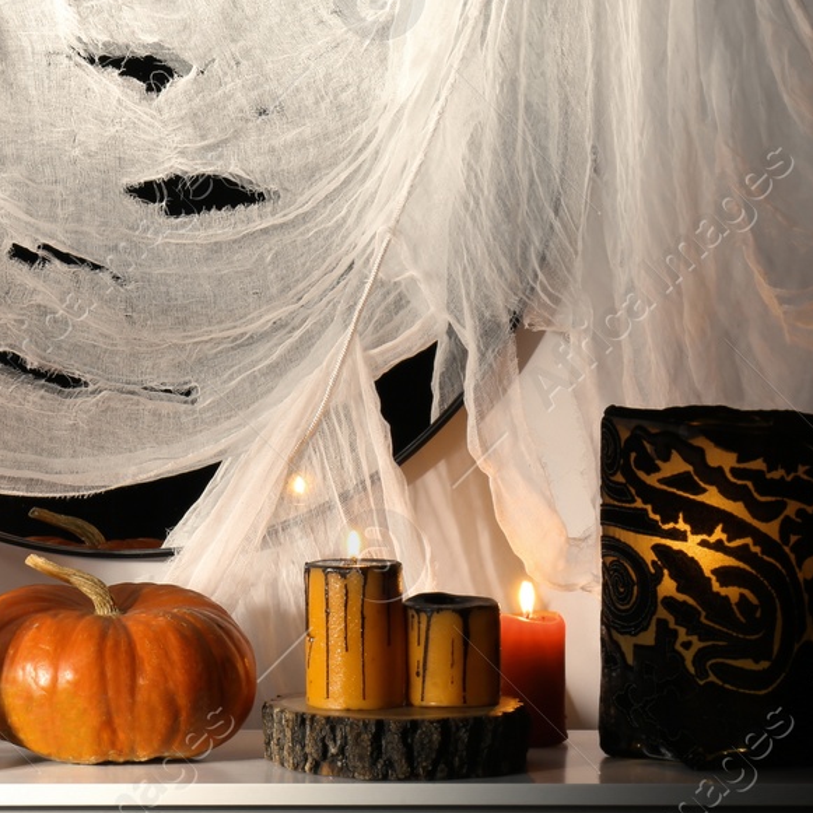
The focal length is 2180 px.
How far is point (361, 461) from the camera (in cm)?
129.3
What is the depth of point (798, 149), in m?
1.257
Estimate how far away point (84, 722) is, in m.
1.196
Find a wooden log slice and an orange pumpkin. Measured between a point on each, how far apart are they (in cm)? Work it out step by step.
Wooden log slice: pixel (398, 742), depth ≈ 118.0 cm
Orange pumpkin: pixel (108, 670), depth ≈ 119.8 cm
Gap in the image plane ≈ 16.0 cm
Depth gap = 119.8 − 118.0 = 1.8 cm
Distance = √(gap in the image plane² + depth gap²) = √(16.0² + 1.8²) = 16.1 cm
